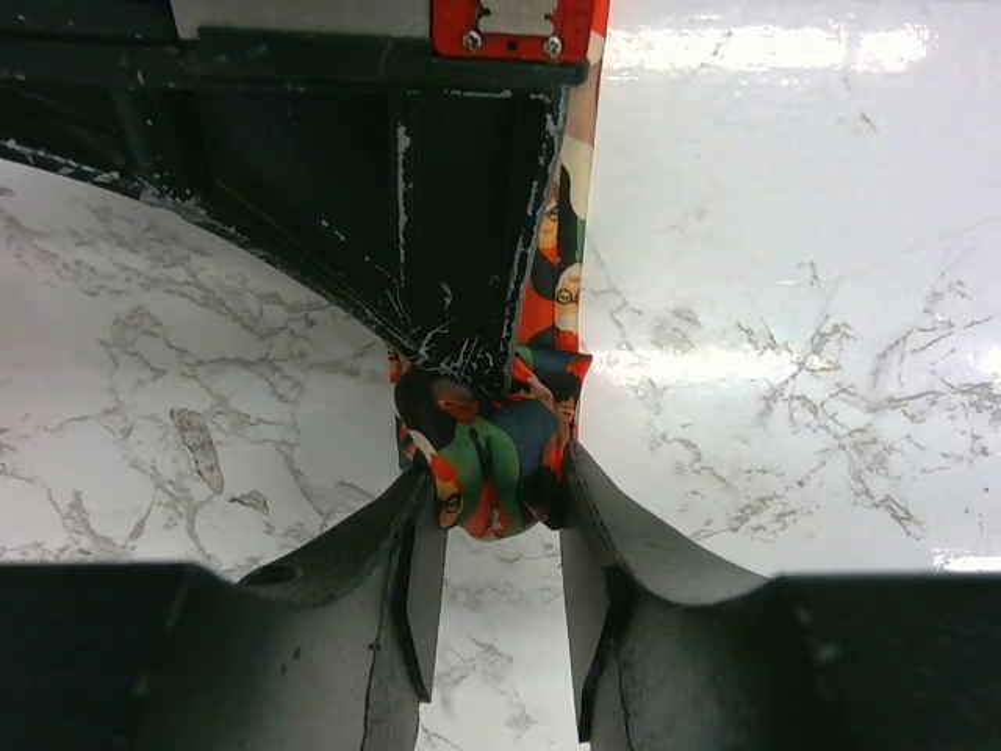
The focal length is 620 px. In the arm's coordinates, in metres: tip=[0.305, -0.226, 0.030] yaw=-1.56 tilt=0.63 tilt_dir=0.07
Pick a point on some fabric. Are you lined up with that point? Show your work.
Fabric: at (491, 452)
Where the gripper would land if lowered straight down: (502, 454)
Offset right in the image ≈ -0.001 m
Offset up in the image ≈ 0.007 m
Image right, in the arm's axes = (cos(yaw), sin(yaw)) = (cos(-1.56), sin(-1.56)) = (0.011, -1.000)
Image up, in the arm's axes = (-sin(yaw), cos(yaw)) = (1.000, 0.011)
Move = offset right × image right + offset up × image up = -0.001 × (0.011, -1.000) + 0.007 × (1.000, 0.011) = (0.007, 0.001) m
New position = tip + move = (0.305, -0.226) + (0.007, 0.001) = (0.312, -0.225) m
Distance to move = √(0.007² + 0.001²) = 0.007 m
Lined up (within 0.02 m)? 0.007 < 0.02, so yes
